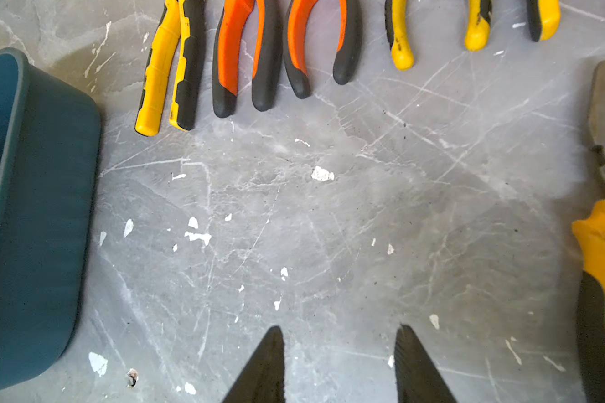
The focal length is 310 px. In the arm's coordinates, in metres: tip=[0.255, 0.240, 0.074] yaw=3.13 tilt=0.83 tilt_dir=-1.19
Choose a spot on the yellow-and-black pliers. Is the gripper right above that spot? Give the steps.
Yellow-and-black pliers: at (182, 23)
Spot straight below the gripper: (387, 314)
Error right in the image ≈ -0.156 m
Error up in the image ≈ 0.198 m
Image right, in the arm's axes = (cos(yaw), sin(yaw)) = (cos(3.13), sin(3.13)) = (-1.000, 0.012)
Image up, in the arm's axes = (-sin(yaw), cos(yaw)) = (-0.012, -1.000)
Move = error right * image right + error up * image up = -0.156 * (-1.000, 0.012) + 0.198 * (-0.012, -1.000) = (0.154, -0.200) m
Target = tip + move = (0.255, 0.240) + (0.154, -0.200) = (0.409, 0.040) m
Distance to move = sqrt(0.154^2 + (-0.200)^2) = 0.252 m
Lined up (within 0.02 m)? 0.252 >= 0.02, so no
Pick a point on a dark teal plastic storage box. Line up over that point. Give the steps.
Dark teal plastic storage box: at (12, 127)
Spot straight below the gripper: (387, 314)
Error right in the image ≈ -0.227 m
Error up in the image ≈ 0.100 m
Image right, in the arm's axes = (cos(yaw), sin(yaw)) = (cos(3.13), sin(3.13)) = (-1.000, 0.012)
Image up, in the arm's axes = (-sin(yaw), cos(yaw)) = (-0.012, -1.000)
Move = error right * image right + error up * image up = -0.227 * (-1.000, 0.012) + 0.100 * (-0.012, -1.000) = (0.226, -0.103) m
Target = tip + move = (0.255, 0.240) + (0.226, -0.103) = (0.481, 0.137) m
Distance to move = sqrt(0.226^2 + (-0.103)^2) = 0.248 m
Lined up before the move (within 0.02 m)? 0.248 >= 0.02, so no
